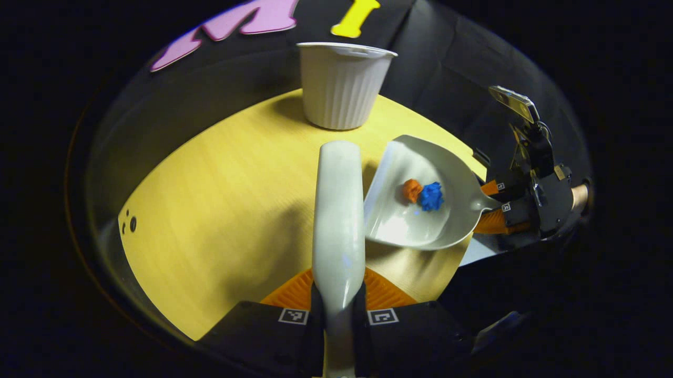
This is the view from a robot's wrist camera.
The distance between the camera and the pale broom located at (338,210) comes out to 120 mm.
The bin located at (341,86) has a depth from the camera of 286 mm.
Of the spot at pixel (204,142) and the wooden desktop located at (220,210), the lower depth value goes to the wooden desktop located at (220,210).
With the spot at pixel (362,297) set to zero depth, the spot at pixel (263,223) sits at 203 mm.
Seen from the camera, the spot at pixel (221,284) lies at a depth of 213 mm.
The distance from the camera to the spot at pixel (285,163) is 362 mm.
The distance between the camera and the spot at pixel (339,231) comes out to 113 mm.
